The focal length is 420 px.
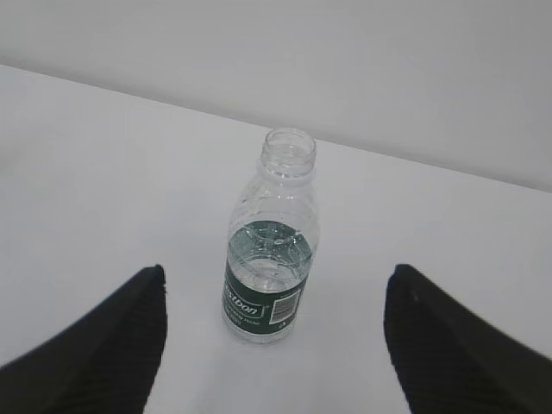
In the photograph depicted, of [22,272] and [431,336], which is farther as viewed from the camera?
[22,272]

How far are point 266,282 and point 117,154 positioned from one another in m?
0.291

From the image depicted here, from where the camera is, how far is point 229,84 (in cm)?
56.4

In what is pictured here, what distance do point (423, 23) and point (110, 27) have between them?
1.254ft

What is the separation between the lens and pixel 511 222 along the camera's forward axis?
481 millimetres

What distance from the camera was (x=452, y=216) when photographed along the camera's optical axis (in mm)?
477

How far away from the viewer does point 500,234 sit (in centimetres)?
46.5

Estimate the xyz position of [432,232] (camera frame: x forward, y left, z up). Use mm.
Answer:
(452, -164, -43)

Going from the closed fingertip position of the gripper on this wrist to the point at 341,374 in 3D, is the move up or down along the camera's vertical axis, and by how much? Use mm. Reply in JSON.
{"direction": "down", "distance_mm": 113}

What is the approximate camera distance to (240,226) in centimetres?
26.4

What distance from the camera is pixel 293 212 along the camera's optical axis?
252mm

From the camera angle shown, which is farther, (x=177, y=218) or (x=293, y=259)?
(x=177, y=218)

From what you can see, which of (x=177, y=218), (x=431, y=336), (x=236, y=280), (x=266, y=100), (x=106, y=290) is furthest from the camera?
(x=266, y=100)

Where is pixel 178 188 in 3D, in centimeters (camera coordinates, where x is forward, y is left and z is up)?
(45.2, 10.6, 0.3)

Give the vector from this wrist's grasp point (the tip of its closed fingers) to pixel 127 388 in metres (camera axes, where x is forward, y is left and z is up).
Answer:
(-0.030, 0.031, -0.016)

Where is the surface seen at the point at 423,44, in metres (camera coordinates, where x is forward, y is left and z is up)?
(0.476, -0.163, 0.164)

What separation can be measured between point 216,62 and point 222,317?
0.345 metres

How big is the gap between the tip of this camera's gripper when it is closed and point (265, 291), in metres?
0.155

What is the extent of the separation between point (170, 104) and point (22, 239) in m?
0.295

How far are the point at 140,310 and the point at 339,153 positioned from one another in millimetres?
461

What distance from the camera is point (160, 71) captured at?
1.882 ft

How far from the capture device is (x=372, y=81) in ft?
1.701

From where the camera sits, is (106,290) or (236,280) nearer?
(236,280)

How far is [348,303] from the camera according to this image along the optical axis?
371 millimetres

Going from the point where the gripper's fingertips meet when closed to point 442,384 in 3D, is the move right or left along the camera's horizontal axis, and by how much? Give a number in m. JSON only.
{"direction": "right", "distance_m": 0.034}

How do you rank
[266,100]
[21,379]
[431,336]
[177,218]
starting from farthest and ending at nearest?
[266,100], [177,218], [431,336], [21,379]

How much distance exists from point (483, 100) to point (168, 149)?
37.6 cm
